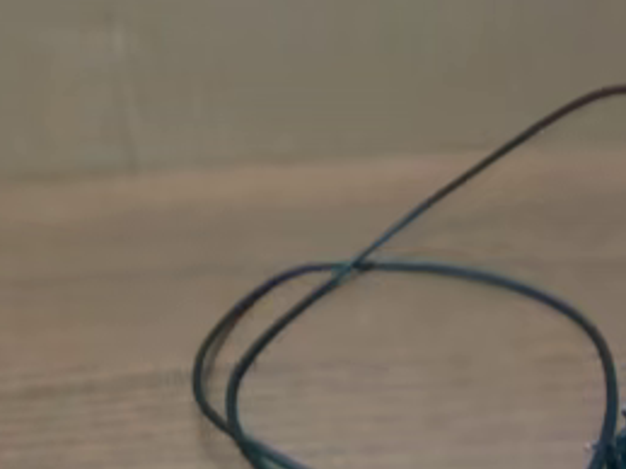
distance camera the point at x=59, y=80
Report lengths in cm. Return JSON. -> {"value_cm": 61.7}
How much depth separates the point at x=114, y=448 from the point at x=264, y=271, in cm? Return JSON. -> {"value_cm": 12.6}
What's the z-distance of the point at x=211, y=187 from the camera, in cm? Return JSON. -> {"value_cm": 60.8}
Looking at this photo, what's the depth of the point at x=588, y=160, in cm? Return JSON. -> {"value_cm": 59.9}
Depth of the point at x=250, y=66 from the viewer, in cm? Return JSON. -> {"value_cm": 60.9}
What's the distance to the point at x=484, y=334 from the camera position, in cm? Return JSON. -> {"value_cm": 42.7}
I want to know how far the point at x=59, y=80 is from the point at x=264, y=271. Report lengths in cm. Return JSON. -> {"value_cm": 26.1}
